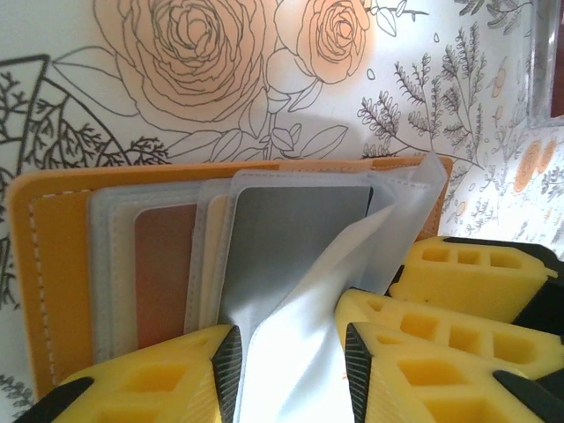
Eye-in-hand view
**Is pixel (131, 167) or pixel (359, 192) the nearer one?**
Pretty sure it's pixel (131, 167).

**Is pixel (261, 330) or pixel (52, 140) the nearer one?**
Pretty sure it's pixel (52, 140).

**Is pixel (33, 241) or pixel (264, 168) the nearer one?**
Pretty sure it's pixel (33, 241).

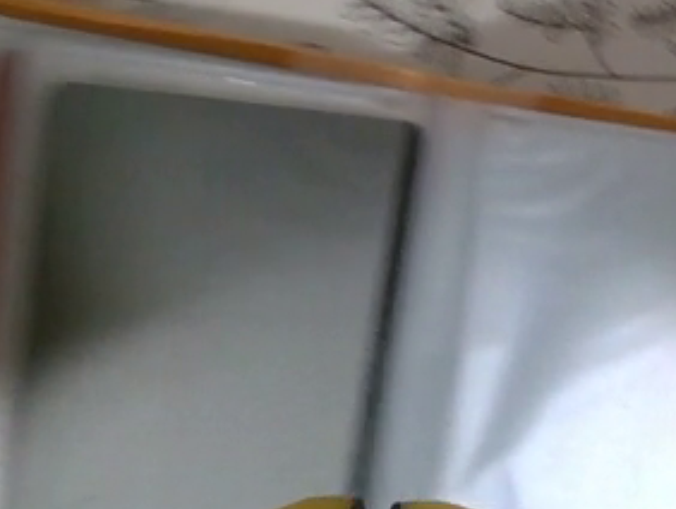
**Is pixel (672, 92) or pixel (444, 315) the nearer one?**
Pretty sure it's pixel (444, 315).

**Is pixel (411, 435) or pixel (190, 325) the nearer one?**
Pretty sure it's pixel (190, 325).

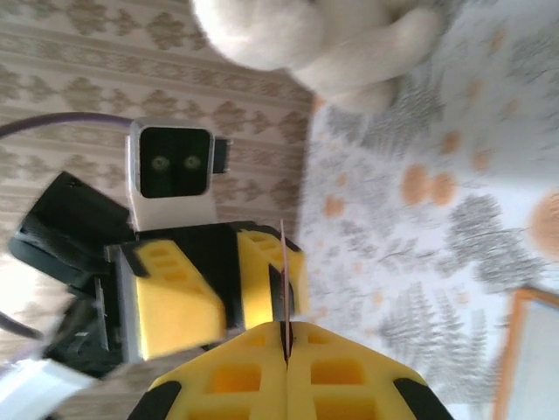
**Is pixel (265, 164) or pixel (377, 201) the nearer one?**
Pretty sure it's pixel (377, 201).

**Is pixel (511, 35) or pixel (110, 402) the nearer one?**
Pretty sure it's pixel (511, 35).

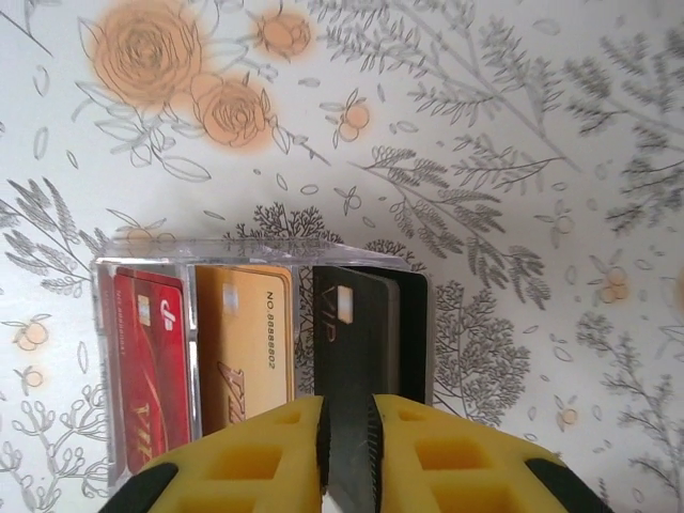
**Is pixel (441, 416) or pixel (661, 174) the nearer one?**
Pretty sure it's pixel (441, 416).

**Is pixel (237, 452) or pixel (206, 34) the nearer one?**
Pretty sure it's pixel (237, 452).

